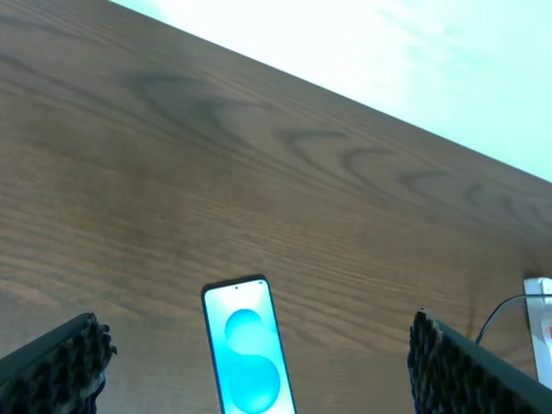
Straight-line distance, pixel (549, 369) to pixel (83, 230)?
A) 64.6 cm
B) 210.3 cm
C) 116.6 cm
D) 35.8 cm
A

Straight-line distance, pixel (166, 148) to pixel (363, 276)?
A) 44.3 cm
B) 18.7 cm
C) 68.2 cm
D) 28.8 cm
D

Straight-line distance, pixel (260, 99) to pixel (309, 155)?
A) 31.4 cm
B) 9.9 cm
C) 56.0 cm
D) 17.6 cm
B

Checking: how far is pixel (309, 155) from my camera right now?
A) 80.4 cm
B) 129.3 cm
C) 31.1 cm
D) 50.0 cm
D

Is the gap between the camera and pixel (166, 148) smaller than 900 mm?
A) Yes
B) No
A

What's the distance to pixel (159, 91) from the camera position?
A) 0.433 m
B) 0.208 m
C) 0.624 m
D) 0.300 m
A

